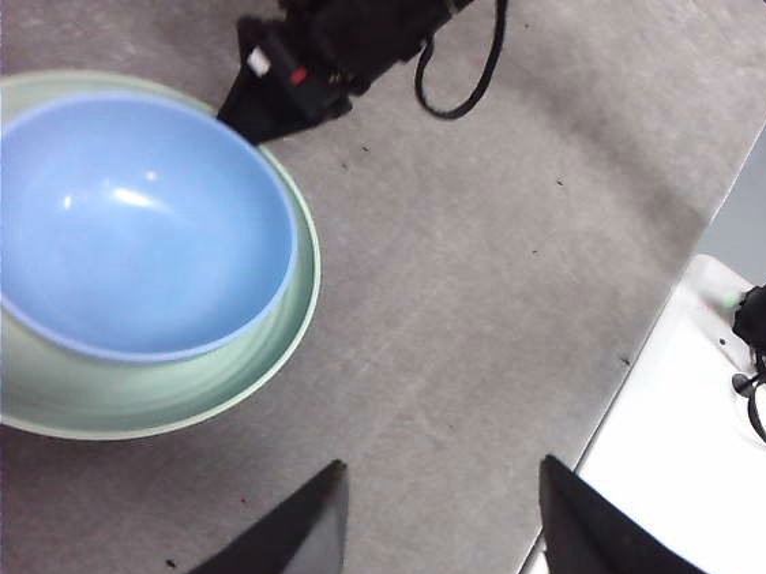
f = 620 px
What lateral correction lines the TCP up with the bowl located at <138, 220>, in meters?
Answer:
left: 0.160 meters
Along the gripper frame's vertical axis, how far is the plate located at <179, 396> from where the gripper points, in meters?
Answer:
down: 0.063 meters
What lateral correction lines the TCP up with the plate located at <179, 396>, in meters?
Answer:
left: 0.128 meters
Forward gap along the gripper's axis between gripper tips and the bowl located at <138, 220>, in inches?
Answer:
8.5 inches
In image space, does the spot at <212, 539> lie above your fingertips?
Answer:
no
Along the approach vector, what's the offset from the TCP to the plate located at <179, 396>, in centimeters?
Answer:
16.1 centimeters
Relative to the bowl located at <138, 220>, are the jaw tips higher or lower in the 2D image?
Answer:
lower
